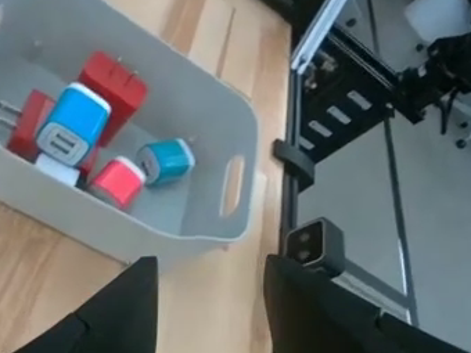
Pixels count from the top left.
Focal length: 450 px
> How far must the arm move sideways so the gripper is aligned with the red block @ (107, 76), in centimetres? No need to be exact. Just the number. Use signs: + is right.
-6
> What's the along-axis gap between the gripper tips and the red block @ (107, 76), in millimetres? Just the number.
224
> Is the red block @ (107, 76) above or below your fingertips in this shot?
above
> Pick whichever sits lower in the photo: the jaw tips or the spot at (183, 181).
the jaw tips
